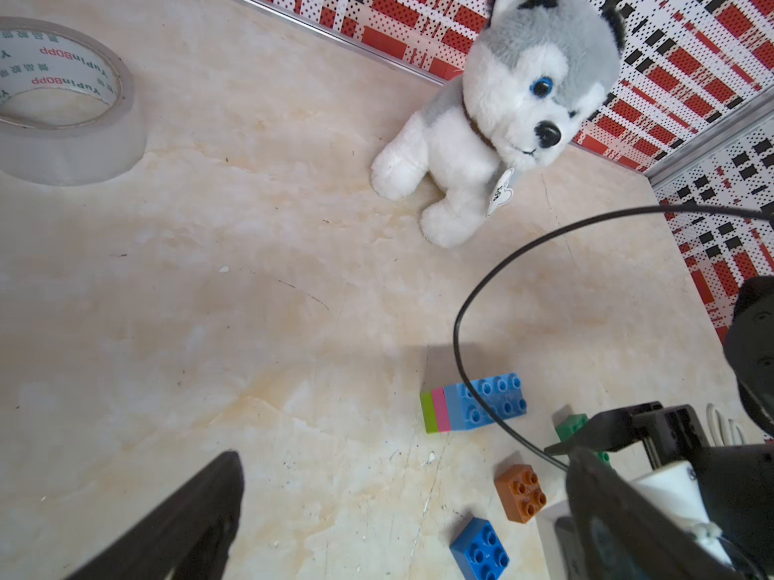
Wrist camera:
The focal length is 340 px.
[INFO] hand-frame displacement to the husky plush at pixel (504, 119): 7.8 cm to the right / 7.4 cm up / 22.2 cm forward
